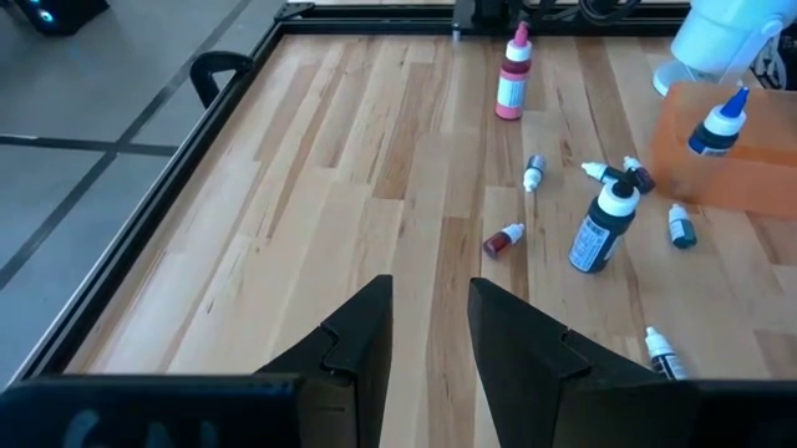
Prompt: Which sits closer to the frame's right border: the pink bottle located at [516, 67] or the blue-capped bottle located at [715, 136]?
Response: the blue-capped bottle

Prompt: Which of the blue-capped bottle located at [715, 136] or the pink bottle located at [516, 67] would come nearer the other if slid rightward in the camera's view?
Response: the pink bottle

